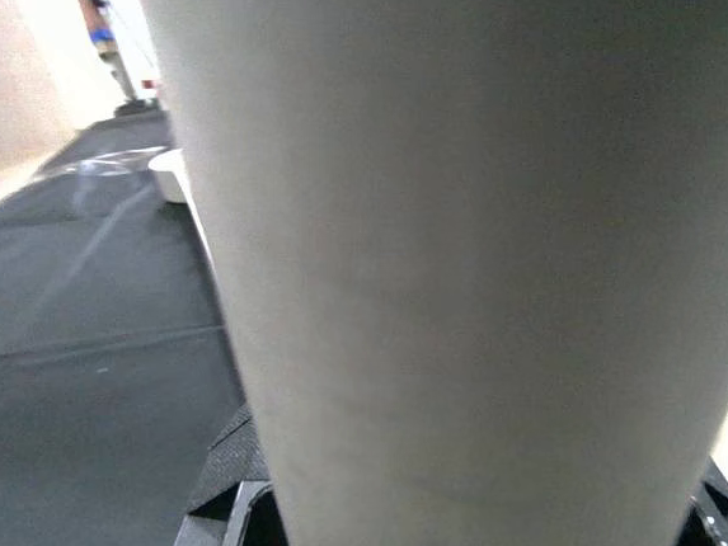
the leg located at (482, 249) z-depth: 4.1 centimeters
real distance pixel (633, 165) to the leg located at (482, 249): 1.3 centimeters
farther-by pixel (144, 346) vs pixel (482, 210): 28.0 centimeters
